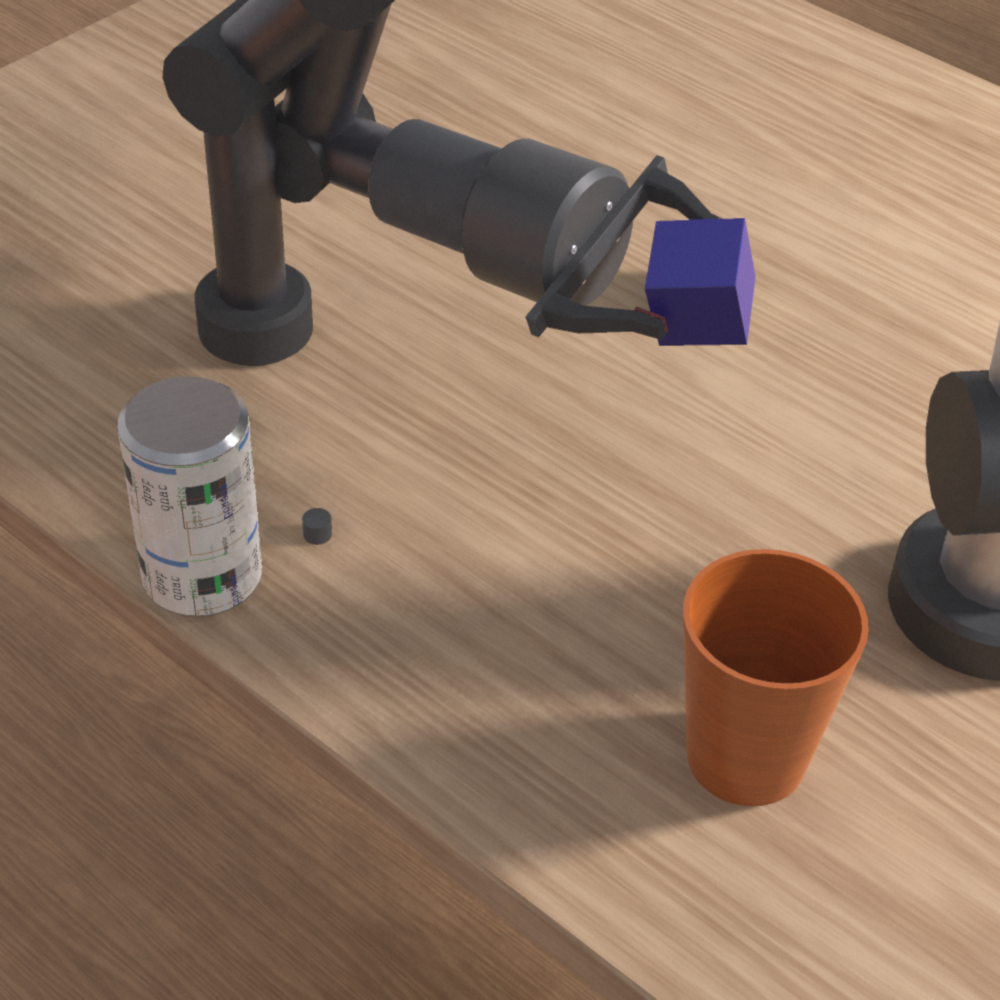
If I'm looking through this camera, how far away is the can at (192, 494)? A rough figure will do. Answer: About 93 cm
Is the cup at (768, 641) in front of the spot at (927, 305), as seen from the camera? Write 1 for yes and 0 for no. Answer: 1
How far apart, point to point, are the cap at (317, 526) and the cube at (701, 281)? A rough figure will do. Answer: About 26 cm
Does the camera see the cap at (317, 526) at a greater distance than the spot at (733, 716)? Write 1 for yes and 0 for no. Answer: 1
